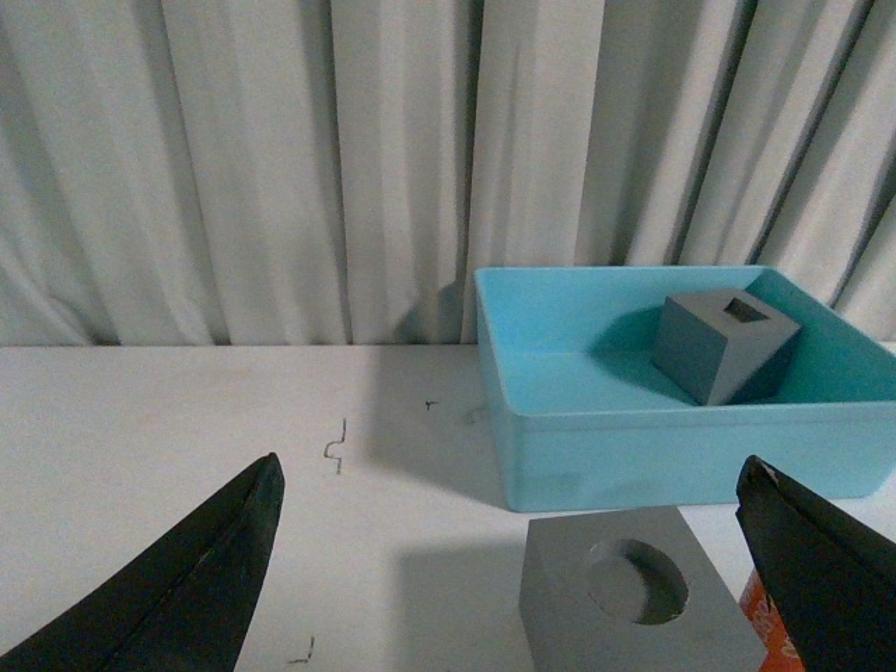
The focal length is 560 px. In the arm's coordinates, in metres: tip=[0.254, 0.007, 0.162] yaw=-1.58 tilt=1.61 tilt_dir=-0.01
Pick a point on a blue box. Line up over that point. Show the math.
Blue box: at (630, 451)
Going straight down, the gripper lands: below the picture
Offset right in the picture ~ 0.126 m
Offset up in the picture ~ 0.229 m
Picture right, in the arm's axes = (cos(yaw), sin(yaw)) = (cos(-1.58), sin(-1.58)) = (-0.009, -1.000)
Picture up, in the arm's axes = (-sin(yaw), cos(yaw)) = (1.000, -0.009)
Move = offset right * picture right + offset up * picture up = 0.126 * (-0.009, -1.000) + 0.229 * (1.000, -0.009) = (0.228, -0.128) m
Target = tip + move = (0.254, 0.007) + (0.228, -0.128) = (0.482, -0.121) m
Length of the move = sqrt(0.228**2 + (-0.128)**2) = 0.261 m
Lined up before the move (within 0.02 m)? 0.261 >= 0.02, so no
